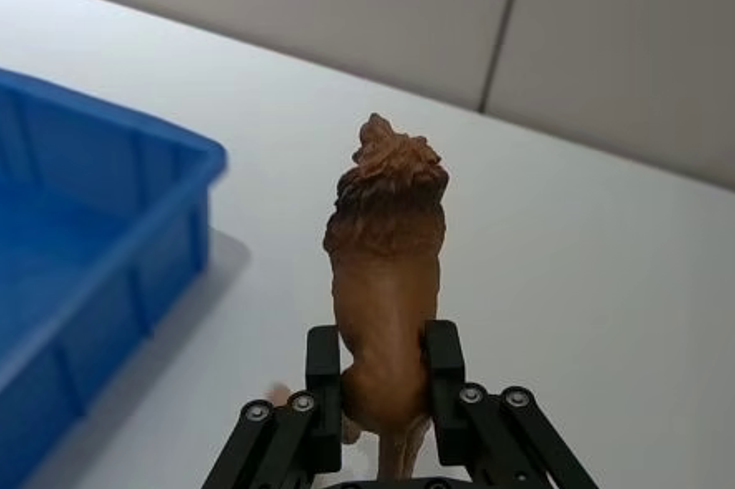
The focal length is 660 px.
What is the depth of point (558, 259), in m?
0.388
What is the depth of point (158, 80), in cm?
49.3
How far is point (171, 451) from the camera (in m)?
0.266
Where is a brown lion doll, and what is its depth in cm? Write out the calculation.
Pixel: (385, 227)
Edge pixels: (332, 292), (436, 301)
Size in pixels = sqrt((436 - 332)**2 + (301 - 292)**2) = 104 px
Actual size ~ 2.7 cm
Distance = focal length * actual size / size in pixels = 660 * 2.7 / 104 = 17.1 cm
